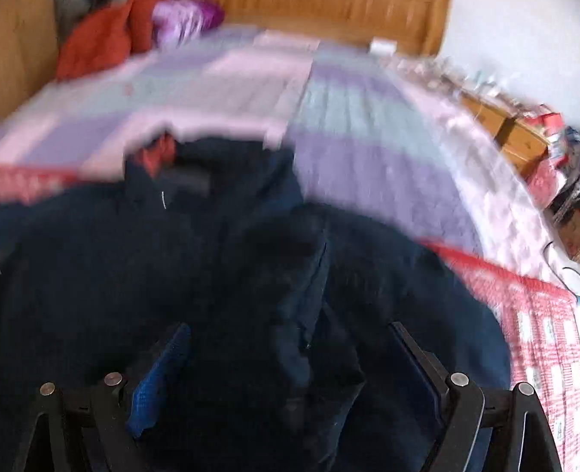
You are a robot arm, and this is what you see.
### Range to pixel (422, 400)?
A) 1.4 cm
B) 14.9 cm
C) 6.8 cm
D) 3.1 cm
C

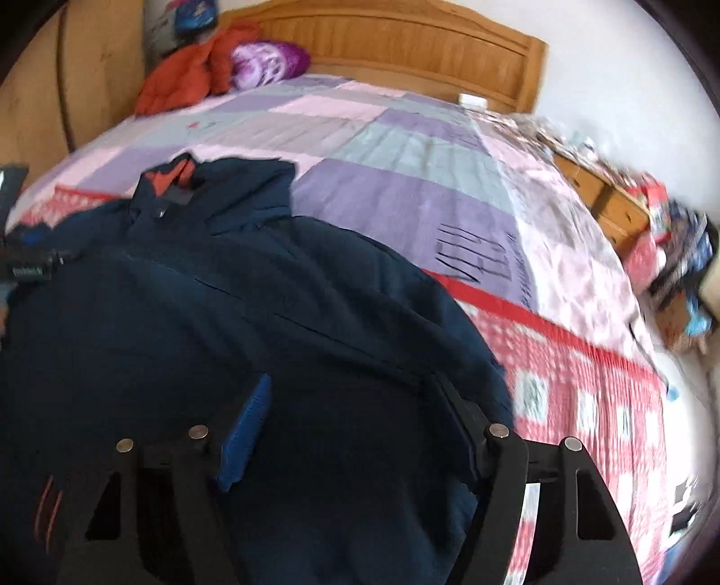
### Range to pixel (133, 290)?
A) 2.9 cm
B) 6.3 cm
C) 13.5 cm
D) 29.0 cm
C

